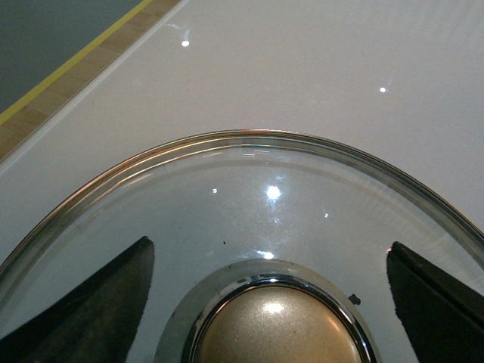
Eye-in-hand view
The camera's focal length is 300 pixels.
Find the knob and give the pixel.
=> x=280, y=333
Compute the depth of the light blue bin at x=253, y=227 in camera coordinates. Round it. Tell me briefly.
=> No light blue bin in view, so I can't say.
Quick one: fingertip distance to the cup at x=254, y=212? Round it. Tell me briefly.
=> The camera can't see the cup from here.
